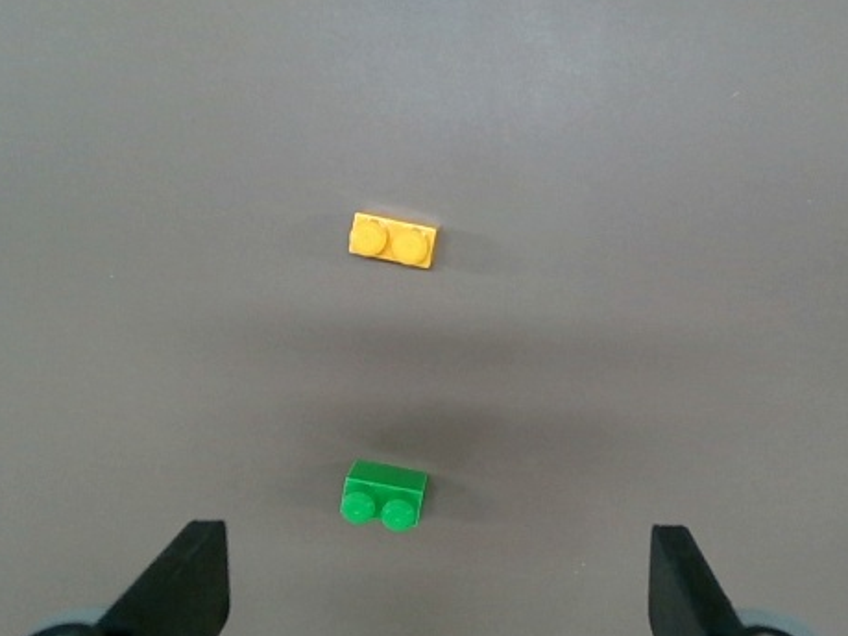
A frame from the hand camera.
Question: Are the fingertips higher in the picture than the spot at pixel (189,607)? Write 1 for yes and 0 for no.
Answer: 1.

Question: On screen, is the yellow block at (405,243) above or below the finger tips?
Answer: In the photo, the yellow block at (405,243) is above the finger tips.

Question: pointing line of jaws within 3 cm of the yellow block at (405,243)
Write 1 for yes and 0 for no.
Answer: 0

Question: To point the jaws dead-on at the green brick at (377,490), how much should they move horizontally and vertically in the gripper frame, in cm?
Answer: The in-plane displacement from the gripper axis to the green brick at (377,490) amounts to 7.8 cm left and 14.8 cm down.

